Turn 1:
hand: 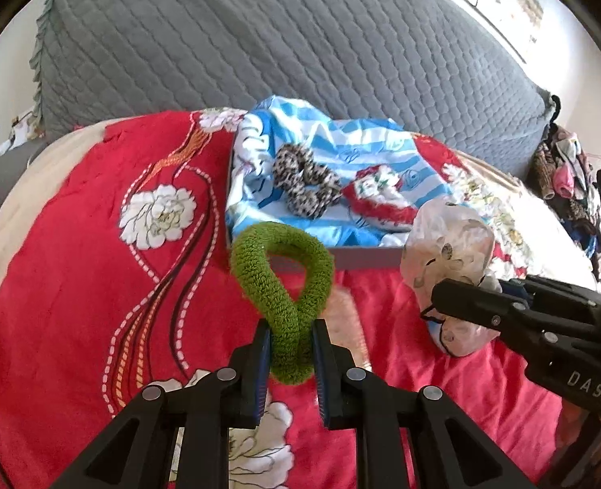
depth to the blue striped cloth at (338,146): 13.9 in.
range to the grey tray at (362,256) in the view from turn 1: 9.2 in.
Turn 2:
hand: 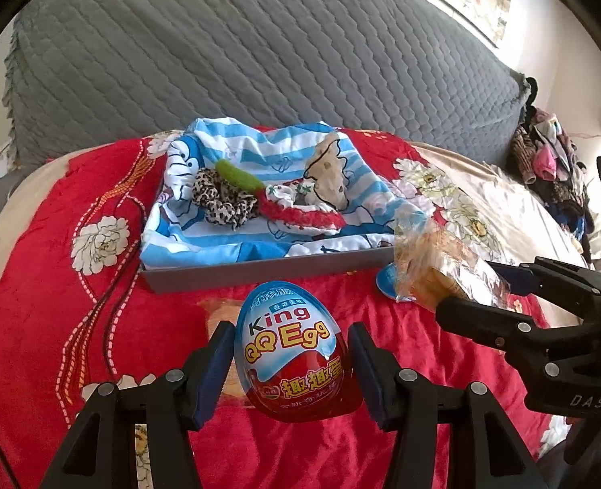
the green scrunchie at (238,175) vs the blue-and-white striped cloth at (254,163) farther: The blue-and-white striped cloth.
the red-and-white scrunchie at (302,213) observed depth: 10.6 in.
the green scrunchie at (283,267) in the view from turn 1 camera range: 8.9 in.
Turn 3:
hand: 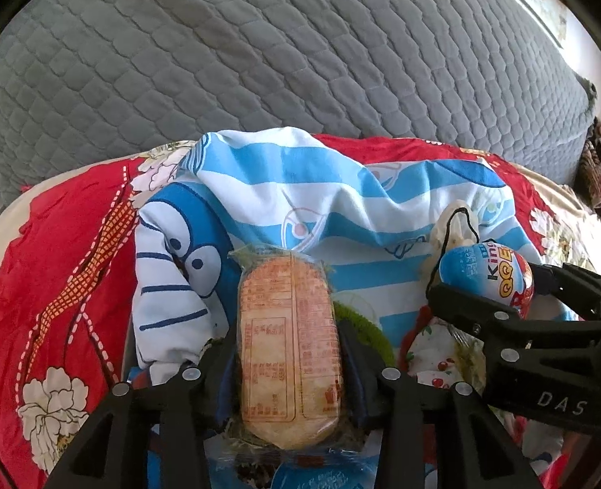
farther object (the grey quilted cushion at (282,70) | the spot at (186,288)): The grey quilted cushion at (282,70).
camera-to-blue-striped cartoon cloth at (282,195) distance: 5.3 in.
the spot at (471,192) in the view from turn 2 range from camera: 22.2 in.
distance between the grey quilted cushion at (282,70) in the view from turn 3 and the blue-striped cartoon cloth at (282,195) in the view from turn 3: 11.1 in.
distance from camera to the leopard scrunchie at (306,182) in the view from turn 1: 11.2 in.
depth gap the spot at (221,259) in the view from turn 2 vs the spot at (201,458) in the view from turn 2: 3.7 in.
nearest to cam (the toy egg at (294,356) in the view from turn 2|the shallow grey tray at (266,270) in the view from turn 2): The toy egg.
